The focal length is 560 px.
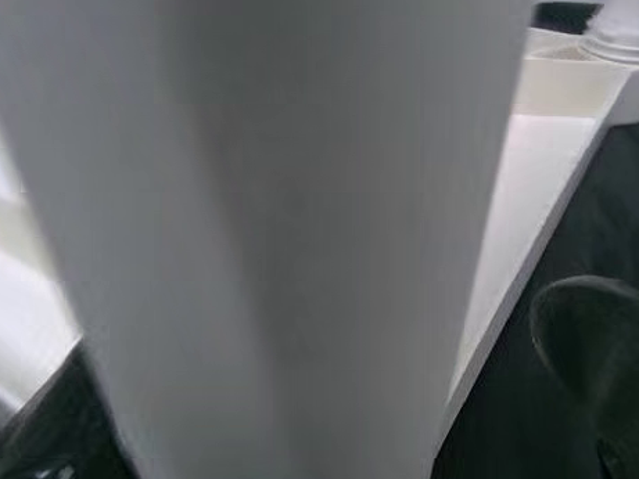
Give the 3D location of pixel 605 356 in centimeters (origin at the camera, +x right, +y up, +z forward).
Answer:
(3.6, -1.5, 7.0)

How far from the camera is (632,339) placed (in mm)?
67

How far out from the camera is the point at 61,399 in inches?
2.41

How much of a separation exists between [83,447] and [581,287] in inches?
2.57

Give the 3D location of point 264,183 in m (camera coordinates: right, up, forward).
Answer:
(-0.005, 0.005, 0.051)

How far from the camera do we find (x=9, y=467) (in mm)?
57

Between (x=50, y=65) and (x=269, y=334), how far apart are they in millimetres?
42

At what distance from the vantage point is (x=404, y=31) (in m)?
0.050

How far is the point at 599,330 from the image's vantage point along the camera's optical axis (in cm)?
7.1

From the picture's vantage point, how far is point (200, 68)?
47 millimetres

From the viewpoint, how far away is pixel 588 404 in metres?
0.071

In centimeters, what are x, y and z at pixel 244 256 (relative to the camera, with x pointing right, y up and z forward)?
(-0.7, -0.2, 5.3)

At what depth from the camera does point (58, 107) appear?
7.0cm

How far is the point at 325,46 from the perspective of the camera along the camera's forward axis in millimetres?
44

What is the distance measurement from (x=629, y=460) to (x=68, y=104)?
83 mm
